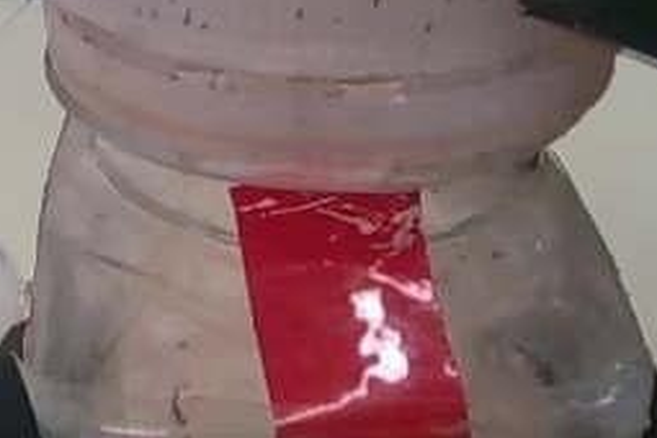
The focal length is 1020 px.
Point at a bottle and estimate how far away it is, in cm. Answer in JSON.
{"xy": [338, 369], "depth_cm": 5.7}
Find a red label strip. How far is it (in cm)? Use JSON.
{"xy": [338, 266], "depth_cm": 5.9}
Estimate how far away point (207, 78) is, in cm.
5.7
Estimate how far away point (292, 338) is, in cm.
5.8
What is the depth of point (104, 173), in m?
0.06
